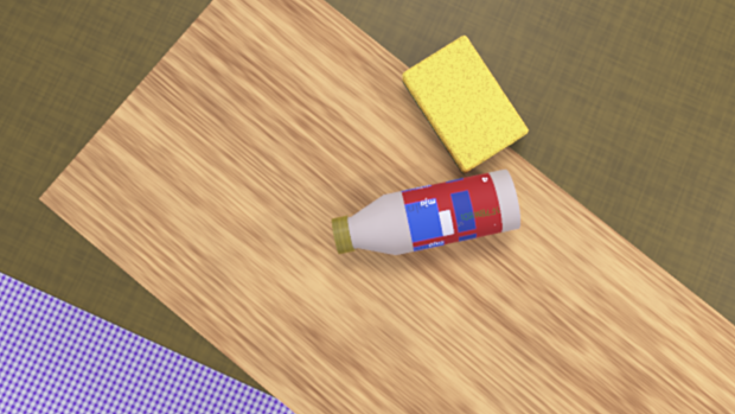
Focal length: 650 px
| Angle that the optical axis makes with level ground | 86° |
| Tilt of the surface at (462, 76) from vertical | 90° |
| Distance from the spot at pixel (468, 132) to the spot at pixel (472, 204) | 7 cm |
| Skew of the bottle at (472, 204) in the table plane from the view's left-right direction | 12° |
